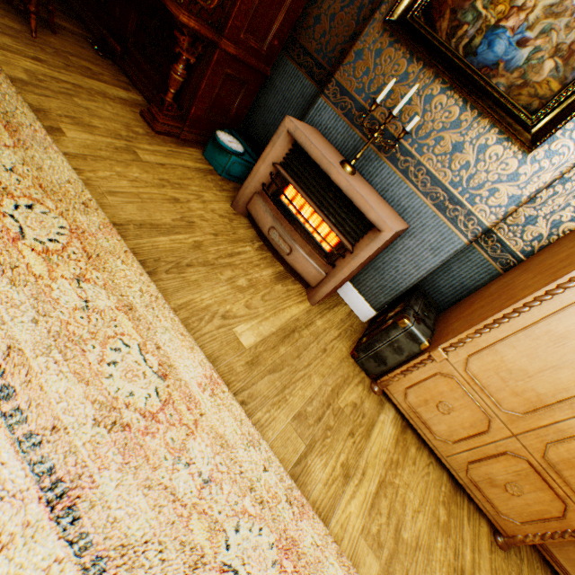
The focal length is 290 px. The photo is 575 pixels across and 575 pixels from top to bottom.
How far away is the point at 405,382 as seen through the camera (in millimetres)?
2104

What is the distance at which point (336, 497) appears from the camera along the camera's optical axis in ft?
4.89

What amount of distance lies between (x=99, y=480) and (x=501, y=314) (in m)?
2.08

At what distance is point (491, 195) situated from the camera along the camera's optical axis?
2051mm

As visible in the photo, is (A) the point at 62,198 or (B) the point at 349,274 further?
(B) the point at 349,274

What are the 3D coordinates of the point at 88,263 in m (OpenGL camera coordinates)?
(-0.99, 0.12, -1.43)

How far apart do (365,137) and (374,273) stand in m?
1.16

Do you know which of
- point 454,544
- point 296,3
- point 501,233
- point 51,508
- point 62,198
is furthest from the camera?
point 296,3

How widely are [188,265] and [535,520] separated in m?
2.78

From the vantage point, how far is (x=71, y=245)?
143cm

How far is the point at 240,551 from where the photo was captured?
1.08 m

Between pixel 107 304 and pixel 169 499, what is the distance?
2.86 feet

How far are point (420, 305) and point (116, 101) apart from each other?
3.21 m

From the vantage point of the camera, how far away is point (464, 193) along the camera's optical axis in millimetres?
2135

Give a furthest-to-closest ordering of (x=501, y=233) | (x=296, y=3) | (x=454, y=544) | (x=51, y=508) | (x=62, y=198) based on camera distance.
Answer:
(x=296, y=3), (x=501, y=233), (x=454, y=544), (x=62, y=198), (x=51, y=508)

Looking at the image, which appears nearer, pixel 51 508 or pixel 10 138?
pixel 51 508

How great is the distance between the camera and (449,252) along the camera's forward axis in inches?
89.6

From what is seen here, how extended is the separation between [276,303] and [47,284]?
1.34 meters

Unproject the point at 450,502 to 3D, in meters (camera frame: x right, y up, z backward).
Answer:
(1.12, -1.48, -1.97)

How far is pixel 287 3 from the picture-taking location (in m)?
2.49

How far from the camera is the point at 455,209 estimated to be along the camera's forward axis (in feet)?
7.17

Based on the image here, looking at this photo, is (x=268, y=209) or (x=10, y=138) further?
(x=268, y=209)

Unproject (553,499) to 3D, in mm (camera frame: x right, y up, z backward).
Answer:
(1646, -1307, -1776)
